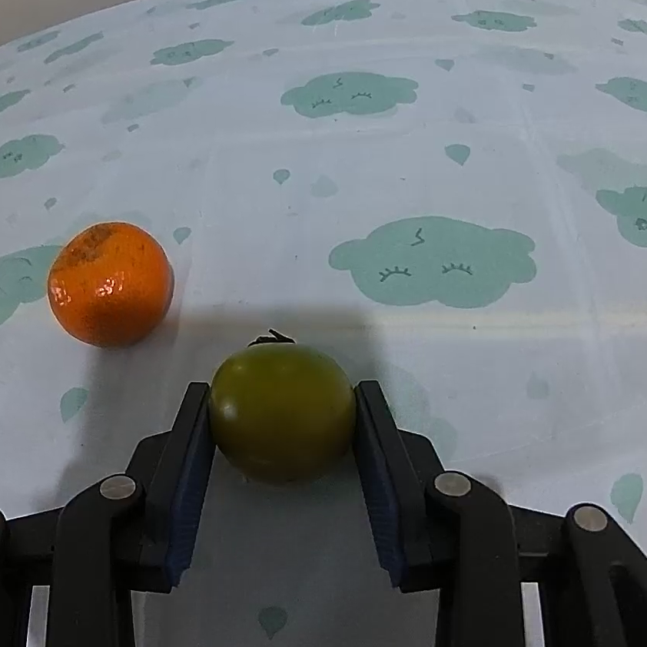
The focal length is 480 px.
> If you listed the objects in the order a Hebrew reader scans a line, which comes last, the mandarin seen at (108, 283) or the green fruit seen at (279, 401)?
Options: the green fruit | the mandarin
the mandarin
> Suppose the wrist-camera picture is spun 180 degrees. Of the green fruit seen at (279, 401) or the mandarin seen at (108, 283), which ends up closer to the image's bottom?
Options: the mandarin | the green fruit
the mandarin
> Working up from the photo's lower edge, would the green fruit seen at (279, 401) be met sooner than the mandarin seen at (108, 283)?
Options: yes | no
yes
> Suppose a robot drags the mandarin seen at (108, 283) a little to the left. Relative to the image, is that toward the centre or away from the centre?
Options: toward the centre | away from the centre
away from the centre
